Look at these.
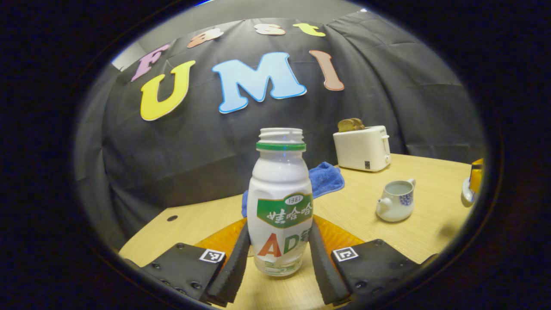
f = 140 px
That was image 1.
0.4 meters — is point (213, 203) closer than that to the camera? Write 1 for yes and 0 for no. 0
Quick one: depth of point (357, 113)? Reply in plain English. 0.539 meters, roughly.
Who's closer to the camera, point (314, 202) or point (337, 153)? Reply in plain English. Closer: point (314, 202)
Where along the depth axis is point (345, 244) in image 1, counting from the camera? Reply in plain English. It's roughly 0.073 meters from the lens.
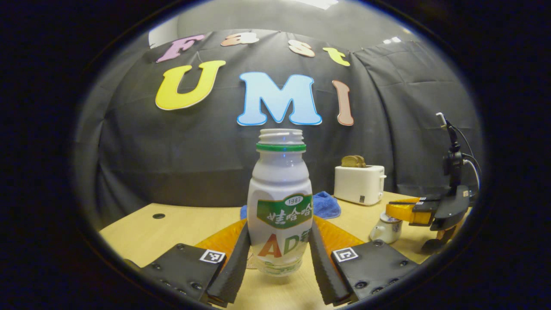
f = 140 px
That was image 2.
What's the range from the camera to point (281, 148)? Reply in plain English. The camera is 0.088 meters from point (281, 148).
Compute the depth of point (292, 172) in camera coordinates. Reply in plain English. Roughly 0.090 meters.
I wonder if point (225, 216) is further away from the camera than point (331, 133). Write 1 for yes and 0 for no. 0
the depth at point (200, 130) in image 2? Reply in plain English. Close to 0.463 meters.
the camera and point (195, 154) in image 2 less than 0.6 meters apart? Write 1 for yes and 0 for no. 1
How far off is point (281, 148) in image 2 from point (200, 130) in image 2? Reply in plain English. I'd say 0.489 meters.
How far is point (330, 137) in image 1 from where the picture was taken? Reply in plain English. 0.533 meters.
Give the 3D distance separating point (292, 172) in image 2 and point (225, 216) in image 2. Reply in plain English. My estimate is 0.439 meters.
